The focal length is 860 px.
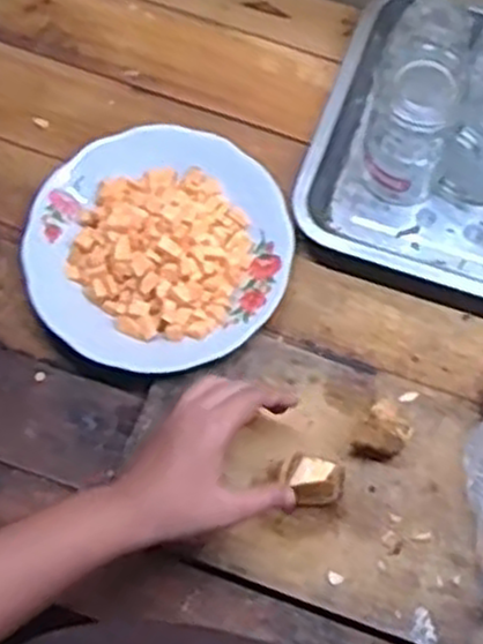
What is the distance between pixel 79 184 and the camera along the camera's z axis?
731 mm

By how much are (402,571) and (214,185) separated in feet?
1.151

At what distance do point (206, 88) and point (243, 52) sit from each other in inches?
1.86

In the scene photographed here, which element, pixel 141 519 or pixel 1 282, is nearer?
pixel 141 519

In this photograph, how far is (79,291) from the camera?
71.0 cm

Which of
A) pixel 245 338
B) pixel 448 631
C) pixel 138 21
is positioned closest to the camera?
pixel 448 631

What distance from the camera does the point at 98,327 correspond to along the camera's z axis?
701 millimetres

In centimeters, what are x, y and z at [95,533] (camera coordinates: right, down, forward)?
(-8.7, 12.8, 52.2)

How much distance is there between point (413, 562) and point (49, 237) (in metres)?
0.386

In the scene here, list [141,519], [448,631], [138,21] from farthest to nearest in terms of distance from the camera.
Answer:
[138,21]
[448,631]
[141,519]

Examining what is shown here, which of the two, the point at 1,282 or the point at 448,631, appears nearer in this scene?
the point at 448,631

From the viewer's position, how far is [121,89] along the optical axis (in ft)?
2.617

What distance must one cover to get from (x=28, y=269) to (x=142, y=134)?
14.7cm

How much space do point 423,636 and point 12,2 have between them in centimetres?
65.8

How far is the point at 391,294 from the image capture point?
2.384 ft

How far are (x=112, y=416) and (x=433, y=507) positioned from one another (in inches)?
10.32

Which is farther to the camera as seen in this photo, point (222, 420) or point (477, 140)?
point (477, 140)

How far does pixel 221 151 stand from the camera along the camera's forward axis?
74.4 centimetres

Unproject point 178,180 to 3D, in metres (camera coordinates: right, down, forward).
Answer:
(-0.052, -0.118, 0.737)

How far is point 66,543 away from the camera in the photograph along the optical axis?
512 mm

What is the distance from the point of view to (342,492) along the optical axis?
64.5 cm

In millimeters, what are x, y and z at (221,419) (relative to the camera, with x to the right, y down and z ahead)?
(-13, 66, 580)

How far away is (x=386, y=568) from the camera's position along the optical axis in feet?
2.061
